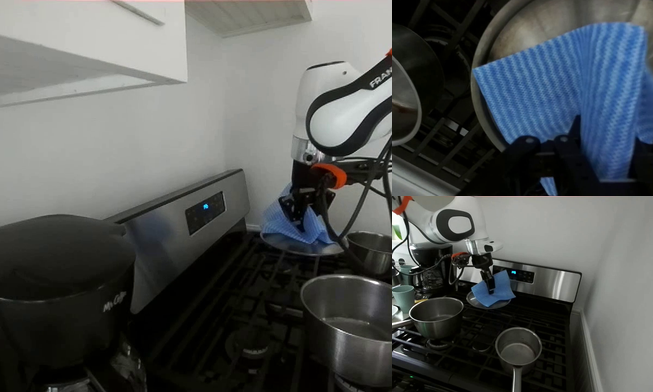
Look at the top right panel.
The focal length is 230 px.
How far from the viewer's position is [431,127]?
0.410 m

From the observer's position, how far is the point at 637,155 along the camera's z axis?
0.101 meters

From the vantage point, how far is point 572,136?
0.445 feet

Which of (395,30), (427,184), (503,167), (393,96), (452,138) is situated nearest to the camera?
(503,167)

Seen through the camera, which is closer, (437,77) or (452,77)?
(437,77)

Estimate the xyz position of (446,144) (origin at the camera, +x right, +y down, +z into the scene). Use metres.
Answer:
(-0.143, 0.089, 0.442)

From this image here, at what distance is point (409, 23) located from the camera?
0.318m

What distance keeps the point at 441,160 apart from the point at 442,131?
7.0 centimetres

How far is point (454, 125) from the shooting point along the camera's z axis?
410mm

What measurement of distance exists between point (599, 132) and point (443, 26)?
0.283 metres

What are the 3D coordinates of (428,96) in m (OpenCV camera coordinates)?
(-0.112, -0.001, 0.284)

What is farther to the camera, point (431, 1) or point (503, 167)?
point (431, 1)

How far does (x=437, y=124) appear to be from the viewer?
1.305 ft

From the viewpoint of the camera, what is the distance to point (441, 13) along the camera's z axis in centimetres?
30.1

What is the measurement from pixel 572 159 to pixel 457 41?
26.0 cm

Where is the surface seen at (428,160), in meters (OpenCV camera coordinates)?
(-0.186, 0.125, 0.469)

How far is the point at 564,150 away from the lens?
0.113m

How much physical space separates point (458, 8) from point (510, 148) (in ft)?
0.803

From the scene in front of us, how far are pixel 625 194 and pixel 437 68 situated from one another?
28.3 centimetres

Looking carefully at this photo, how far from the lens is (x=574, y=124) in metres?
0.150

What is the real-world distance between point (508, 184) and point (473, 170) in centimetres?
39.3

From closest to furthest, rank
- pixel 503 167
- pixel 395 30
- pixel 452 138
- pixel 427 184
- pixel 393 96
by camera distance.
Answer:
pixel 503 167 → pixel 395 30 → pixel 393 96 → pixel 452 138 → pixel 427 184

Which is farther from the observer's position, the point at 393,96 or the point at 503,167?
the point at 393,96
